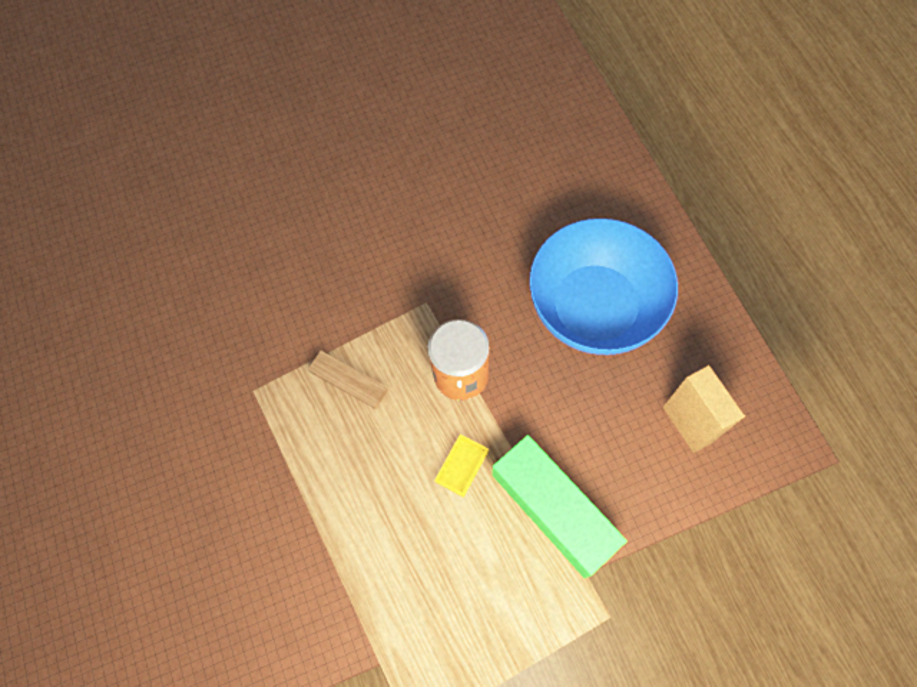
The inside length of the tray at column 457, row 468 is 0.06 meters.
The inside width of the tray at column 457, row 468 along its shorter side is 0.03 meters.
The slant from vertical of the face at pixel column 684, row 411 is 0°.
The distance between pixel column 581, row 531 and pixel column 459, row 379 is 0.23 meters.
